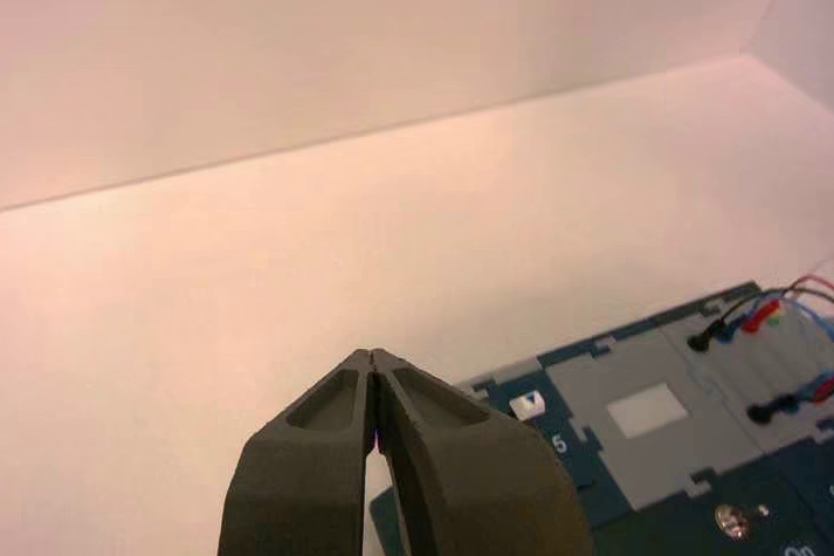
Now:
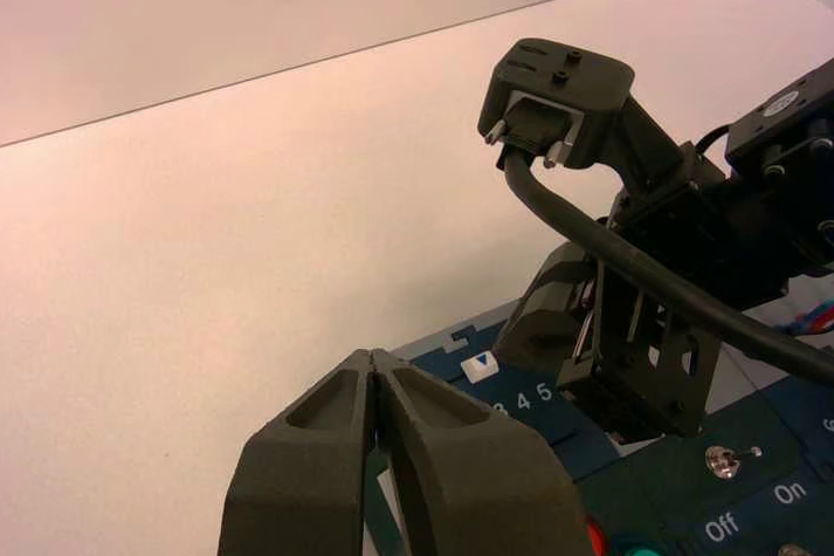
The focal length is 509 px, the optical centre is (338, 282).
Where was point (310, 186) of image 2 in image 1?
[342, 246]
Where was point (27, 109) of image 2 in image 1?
[92, 165]
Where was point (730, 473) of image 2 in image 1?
[740, 532]
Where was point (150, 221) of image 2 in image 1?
[194, 270]
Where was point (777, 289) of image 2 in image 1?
moved
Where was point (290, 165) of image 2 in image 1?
[325, 226]
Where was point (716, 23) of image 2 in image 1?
[719, 117]
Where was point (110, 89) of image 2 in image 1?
[167, 151]
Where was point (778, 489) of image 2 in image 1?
[788, 552]
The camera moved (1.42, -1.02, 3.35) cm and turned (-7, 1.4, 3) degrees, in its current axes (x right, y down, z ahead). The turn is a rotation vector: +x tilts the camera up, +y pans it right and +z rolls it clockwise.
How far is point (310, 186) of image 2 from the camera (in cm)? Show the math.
Match in image 1: (342, 246)
Lens distortion: small
With the camera's turn undone = (342, 246) rotated by (7, -1.4, -3) degrees = (326, 183)
Shift in x = 326 - 310 = 16 px
Pixels from centre = 326 - 338 = -12 px
Depth = (focal length · move right - pixels from centre · move ahead) / shift = (509 · 1.42 - (-12) · 3.35) / 16 = (722.78 - (-40.2)) / 16 = 762.98 / 16 = 47.7 cm
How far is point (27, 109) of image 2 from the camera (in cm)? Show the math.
Match in image 1: (92, 165)
Lens distortion: small
With the camera's turn undone = (92, 165) rotated by (7, -1.4, -3) degrees = (60, 110)
Shift in x = 60 - 27 = 33 px
Pixels from centre = 60 - 338 = -278 px
Depth = (focal length · move right - pixels from centre · move ahead) / shift = (509 · 1.42 - (-278) · 3.35) / 33 = (722.78 - (-931.3)) / 33 = 1654.08 / 33 = 50.1 cm
